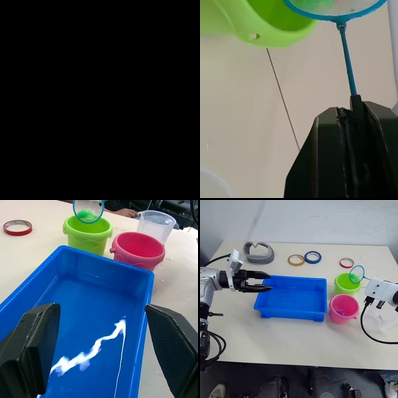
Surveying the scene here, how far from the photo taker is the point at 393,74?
67.2cm

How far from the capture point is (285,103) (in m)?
0.363

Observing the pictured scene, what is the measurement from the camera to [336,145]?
0.065m

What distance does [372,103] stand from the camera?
0.284 feet

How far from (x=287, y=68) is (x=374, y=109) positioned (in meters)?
0.290

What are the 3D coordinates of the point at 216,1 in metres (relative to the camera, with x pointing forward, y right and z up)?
(0.178, -0.052, 0.062)

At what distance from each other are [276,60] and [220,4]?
173mm

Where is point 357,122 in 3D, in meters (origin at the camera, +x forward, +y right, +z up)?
(0.081, 0.018, -0.007)

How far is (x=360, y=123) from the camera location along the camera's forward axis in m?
0.081

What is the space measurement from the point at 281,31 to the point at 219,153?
0.148 metres

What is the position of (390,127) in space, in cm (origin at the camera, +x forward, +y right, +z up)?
(6.8, 2.4, -0.7)

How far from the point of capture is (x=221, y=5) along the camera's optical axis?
177mm

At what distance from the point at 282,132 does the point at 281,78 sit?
0.072 m

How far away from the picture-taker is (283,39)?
203 mm

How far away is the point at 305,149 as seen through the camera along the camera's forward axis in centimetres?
6.9

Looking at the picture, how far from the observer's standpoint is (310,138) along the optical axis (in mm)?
72
